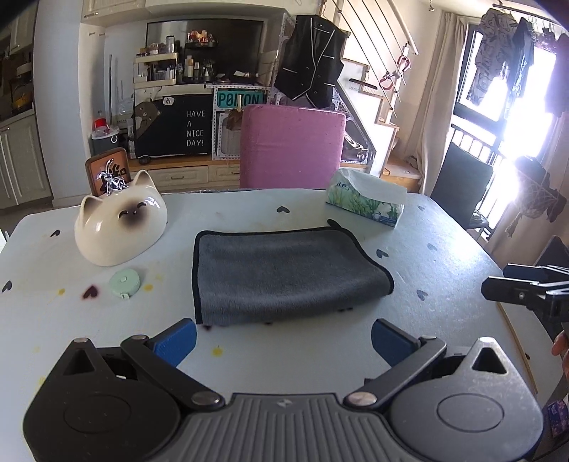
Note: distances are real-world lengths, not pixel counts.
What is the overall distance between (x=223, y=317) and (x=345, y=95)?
2003mm

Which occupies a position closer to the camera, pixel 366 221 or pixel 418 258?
pixel 418 258

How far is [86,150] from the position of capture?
1459mm

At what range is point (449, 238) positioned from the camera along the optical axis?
1.901 ft

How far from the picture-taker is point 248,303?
0.332 m

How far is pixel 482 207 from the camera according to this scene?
2.037 metres

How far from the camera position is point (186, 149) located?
70.35 inches

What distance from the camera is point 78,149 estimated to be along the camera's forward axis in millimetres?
1406

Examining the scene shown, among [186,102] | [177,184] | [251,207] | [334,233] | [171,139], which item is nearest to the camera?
[334,233]

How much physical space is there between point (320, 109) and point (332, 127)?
15.1 cm

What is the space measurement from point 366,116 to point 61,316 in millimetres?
2290

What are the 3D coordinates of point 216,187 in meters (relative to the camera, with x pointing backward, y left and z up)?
(-2.003, 0.528, 0.565)

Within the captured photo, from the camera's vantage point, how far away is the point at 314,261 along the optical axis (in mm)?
430

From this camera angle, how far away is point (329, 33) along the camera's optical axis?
51.62 inches

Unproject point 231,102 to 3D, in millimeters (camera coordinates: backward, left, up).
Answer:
(-1580, 357, 1077)

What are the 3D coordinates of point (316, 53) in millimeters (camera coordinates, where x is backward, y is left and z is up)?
(-1407, -228, 1406)

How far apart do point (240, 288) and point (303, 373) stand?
5.60 inches

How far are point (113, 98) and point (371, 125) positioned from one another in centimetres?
221.5

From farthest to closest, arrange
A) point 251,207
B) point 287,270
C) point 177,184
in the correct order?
1. point 177,184
2. point 251,207
3. point 287,270

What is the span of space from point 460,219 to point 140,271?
1.740m

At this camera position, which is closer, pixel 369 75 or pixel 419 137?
pixel 369 75

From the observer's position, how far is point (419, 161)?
2520mm

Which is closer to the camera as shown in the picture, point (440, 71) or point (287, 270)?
point (287, 270)
